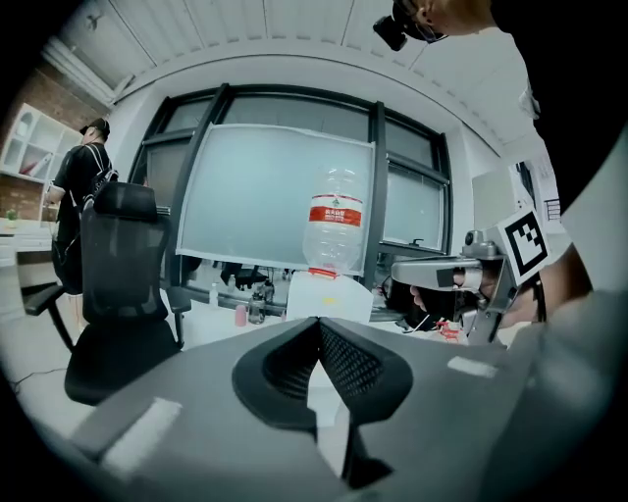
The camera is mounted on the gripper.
> dispenser visible? Return a boolean.
True
> please estimate depth for the spot at x=340, y=138
1132 millimeters.
> In this picture, how far from the camera is the spot at x=240, y=262?
1084 millimeters.
